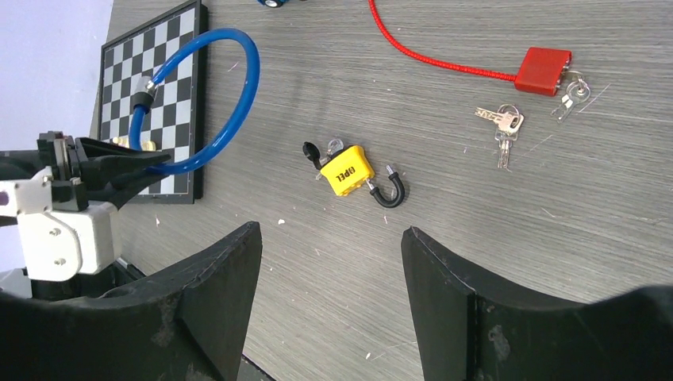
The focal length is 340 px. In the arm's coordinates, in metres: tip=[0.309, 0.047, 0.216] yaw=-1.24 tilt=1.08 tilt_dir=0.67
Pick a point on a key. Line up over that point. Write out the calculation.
Key: at (578, 91)
Going straight down, the gripper lands at: (450, 229)
Error right in the picture ≈ 0.106 m
Error up in the picture ≈ 0.109 m
Picture right, in the arm's axes = (cos(yaw), sin(yaw)) = (cos(-1.24), sin(-1.24)) = (0.325, -0.946)
Picture up, in the arm's axes = (-sin(yaw), cos(yaw)) = (0.946, 0.325)
Move = error right × picture right + error up × picture up = 0.106 × (0.325, -0.946) + 0.109 × (0.946, 0.325) = (0.138, -0.065) m
New position = tip + move = (0.309, 0.047) + (0.138, -0.065) = (0.447, -0.018) m
Distance to move = √(0.138² + (-0.065)²) = 0.153 m
Lined up already (within 0.02 m)? 0.153 ≥ 0.02, so no
